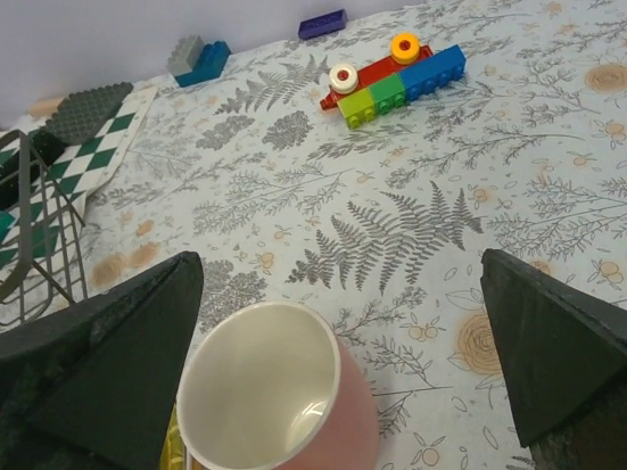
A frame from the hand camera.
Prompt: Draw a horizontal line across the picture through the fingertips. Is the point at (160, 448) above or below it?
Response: The point at (160, 448) appears below the fingertips in the picture.

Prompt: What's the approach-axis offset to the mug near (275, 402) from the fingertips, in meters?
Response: About 0.017m.

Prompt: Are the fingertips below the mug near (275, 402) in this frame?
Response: No.

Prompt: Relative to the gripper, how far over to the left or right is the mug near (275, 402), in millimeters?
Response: Best guess: 40mm to the left.

